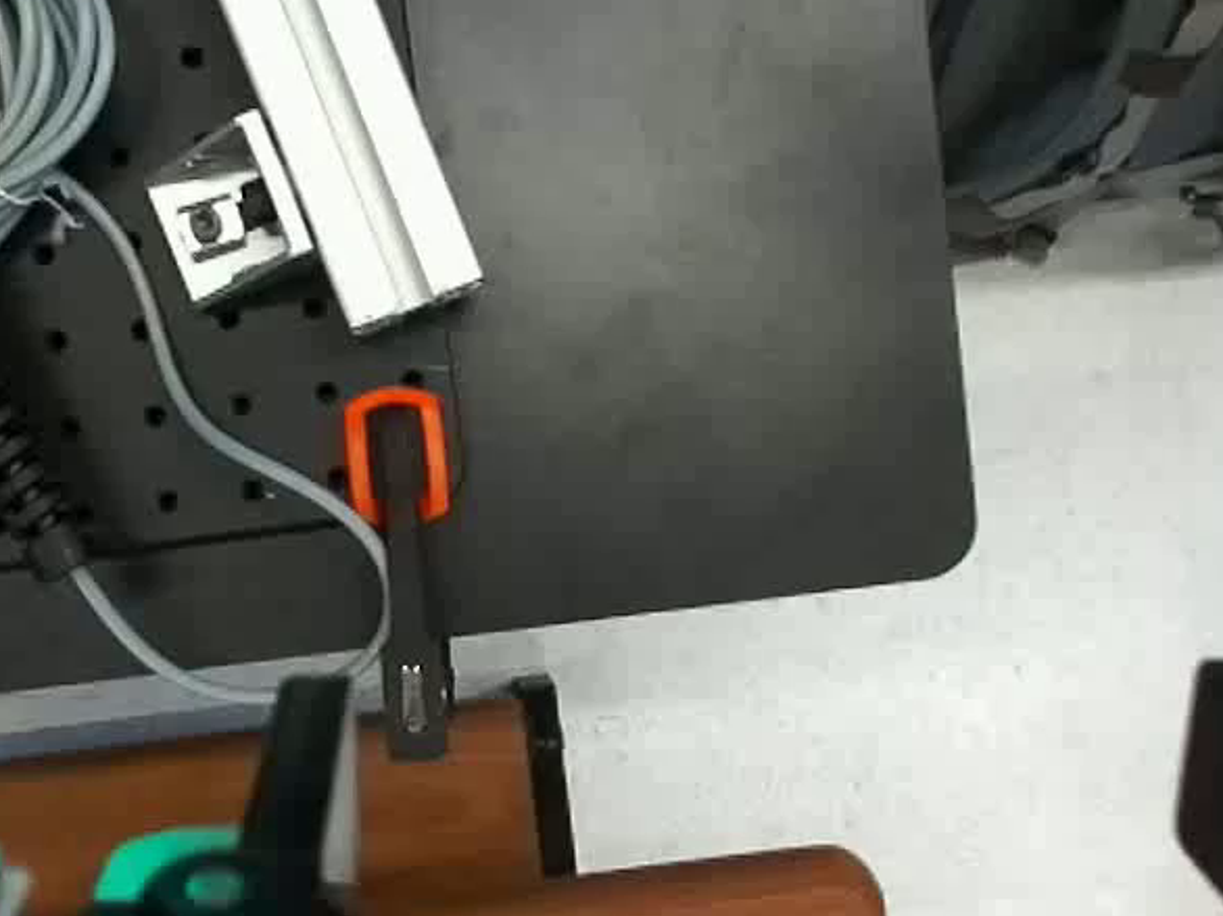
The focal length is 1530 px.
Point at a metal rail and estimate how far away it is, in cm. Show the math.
Position in the image: (324, 67)
Edges: (247, 69), (383, 15)
Apparent size = √((383 - 247)² + (69 - 15)²) = 146 px
Real size ≈ 4.1 cm
Depth = focal length · real size / apparent size = 1530 · 4.1 / 146 = 43.0 cm
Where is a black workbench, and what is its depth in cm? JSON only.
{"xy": [681, 176], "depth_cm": 46.8}
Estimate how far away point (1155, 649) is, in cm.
124.1
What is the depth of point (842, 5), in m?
0.465
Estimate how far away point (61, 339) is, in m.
0.477
